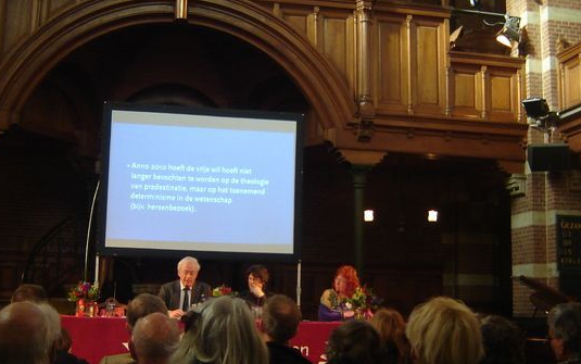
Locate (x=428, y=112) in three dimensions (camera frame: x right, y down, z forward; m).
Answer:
(2.03, -1.02, 10.99)

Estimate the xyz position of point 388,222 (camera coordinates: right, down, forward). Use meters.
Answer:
(1.79, 0.74, 13.65)

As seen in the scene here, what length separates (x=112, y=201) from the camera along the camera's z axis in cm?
882

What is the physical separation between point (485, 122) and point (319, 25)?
287 cm

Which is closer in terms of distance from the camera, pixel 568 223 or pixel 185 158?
pixel 185 158

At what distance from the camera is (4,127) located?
998 centimetres

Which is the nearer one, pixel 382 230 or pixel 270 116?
pixel 270 116

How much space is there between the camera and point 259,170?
9239mm

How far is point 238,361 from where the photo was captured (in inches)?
89.2

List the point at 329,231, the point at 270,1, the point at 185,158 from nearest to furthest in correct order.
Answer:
1. the point at 185,158
2. the point at 270,1
3. the point at 329,231

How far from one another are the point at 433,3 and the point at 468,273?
526cm

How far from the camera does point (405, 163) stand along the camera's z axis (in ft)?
41.6

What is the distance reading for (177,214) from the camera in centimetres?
894

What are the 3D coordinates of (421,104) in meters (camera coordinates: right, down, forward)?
(1.94, -1.14, 11.00)

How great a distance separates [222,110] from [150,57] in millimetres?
3601

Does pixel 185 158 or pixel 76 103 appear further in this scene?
pixel 76 103

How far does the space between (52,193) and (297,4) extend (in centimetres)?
533

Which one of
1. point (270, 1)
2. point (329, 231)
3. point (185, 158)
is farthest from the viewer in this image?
point (329, 231)

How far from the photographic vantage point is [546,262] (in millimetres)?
11184

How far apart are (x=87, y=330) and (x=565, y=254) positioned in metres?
7.10

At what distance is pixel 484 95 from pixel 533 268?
2.71m

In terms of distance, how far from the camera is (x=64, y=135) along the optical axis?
12.0 metres

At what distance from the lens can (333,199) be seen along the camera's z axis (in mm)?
13486
